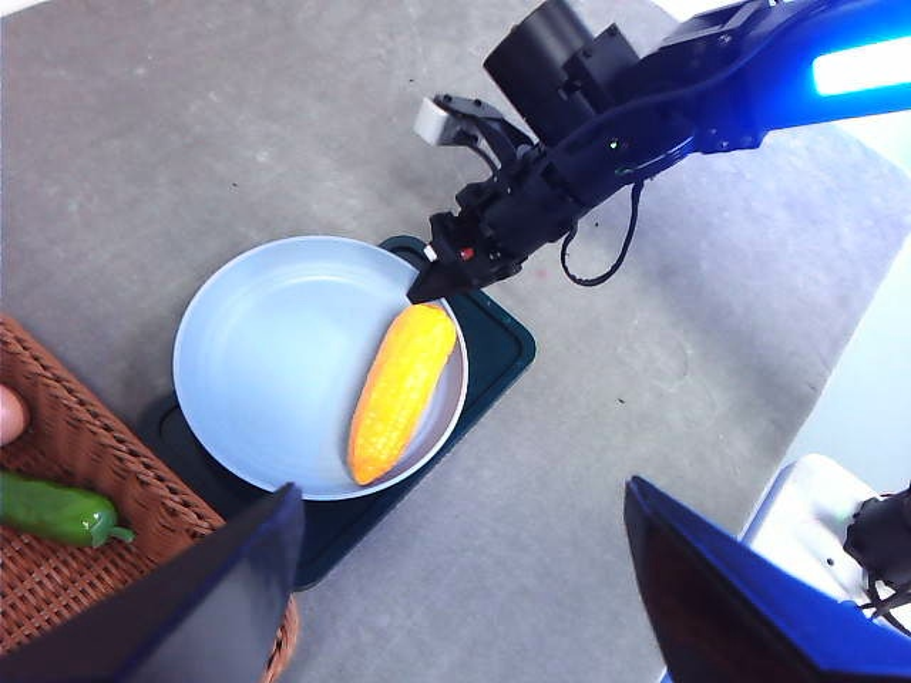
the green pepper distance from viewpoint:
36.4 cm.
end effector aim correction toward the green pepper:
Left: 23.4 cm and down: 14.5 cm.
side offset from the gripper to the tray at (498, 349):
Right: 2.6 cm.
gap fingertips the plate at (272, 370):
38.6 cm.
required lateral move for the basket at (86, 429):
Left.
the corn side-to-side offset from the fingertips:
Left: 4.6 cm.
